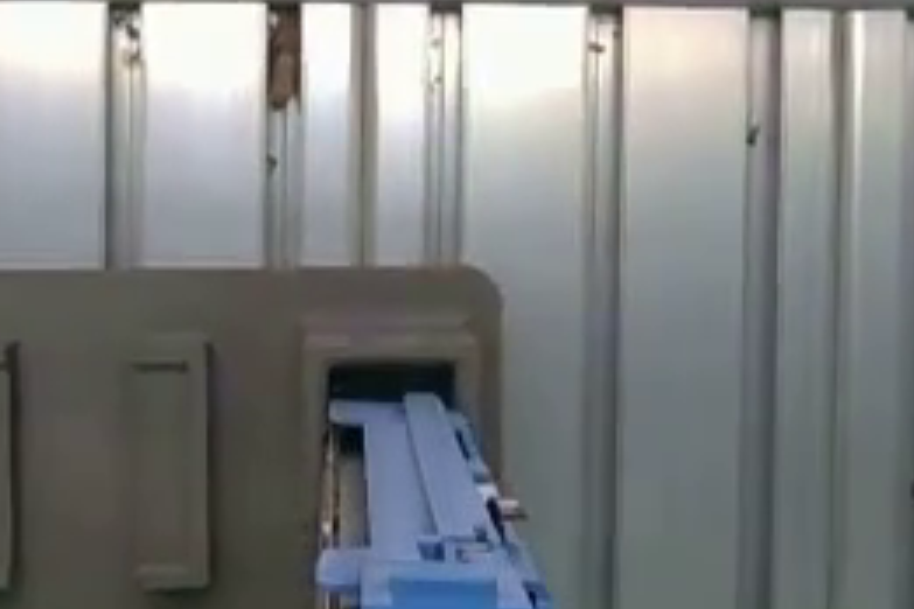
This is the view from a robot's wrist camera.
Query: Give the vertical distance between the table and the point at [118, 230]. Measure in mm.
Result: 0 mm
